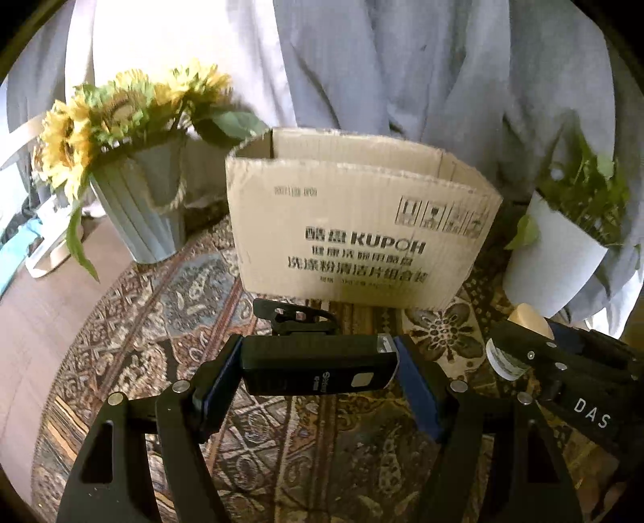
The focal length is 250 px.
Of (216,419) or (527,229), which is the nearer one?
(216,419)

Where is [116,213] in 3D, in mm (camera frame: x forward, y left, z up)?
(218, 246, 72)

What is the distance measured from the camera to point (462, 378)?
194 millimetres

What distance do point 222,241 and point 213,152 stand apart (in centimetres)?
14.7

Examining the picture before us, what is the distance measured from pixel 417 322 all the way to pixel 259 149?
0.250 metres

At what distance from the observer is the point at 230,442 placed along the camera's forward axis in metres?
0.146

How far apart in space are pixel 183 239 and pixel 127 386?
0.741ft

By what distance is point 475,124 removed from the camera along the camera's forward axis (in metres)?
0.218

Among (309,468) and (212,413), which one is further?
(309,468)

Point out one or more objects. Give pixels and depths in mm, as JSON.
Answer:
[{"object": "open cardboard box", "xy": [354, 233], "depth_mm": 196}, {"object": "patterned cloth", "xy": [193, 290], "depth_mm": 260}]

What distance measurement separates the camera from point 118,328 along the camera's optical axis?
206 millimetres

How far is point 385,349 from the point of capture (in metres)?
0.105

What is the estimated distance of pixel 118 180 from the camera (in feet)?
0.614

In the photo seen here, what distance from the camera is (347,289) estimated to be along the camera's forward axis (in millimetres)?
242

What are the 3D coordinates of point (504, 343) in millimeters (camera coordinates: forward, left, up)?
(112, -110, -42)

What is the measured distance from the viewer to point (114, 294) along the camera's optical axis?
241 mm

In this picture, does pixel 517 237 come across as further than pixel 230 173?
Yes

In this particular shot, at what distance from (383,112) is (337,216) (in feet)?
0.646
